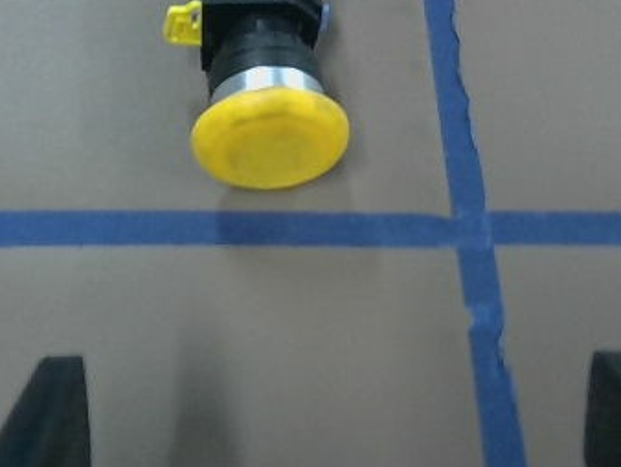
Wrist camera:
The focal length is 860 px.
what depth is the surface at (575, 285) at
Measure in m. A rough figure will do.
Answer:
around 0.22 m
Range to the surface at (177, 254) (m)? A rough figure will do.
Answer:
around 0.22 m
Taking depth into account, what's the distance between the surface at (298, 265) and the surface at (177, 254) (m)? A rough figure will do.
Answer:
around 0.03 m
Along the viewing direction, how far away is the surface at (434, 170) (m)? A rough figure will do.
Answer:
around 0.23 m
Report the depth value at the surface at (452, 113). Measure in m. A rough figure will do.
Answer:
around 0.24 m
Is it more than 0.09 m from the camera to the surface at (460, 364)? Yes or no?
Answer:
yes
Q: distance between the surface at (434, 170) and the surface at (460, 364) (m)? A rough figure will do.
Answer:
around 0.05 m
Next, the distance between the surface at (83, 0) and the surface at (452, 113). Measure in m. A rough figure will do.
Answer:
around 0.11 m
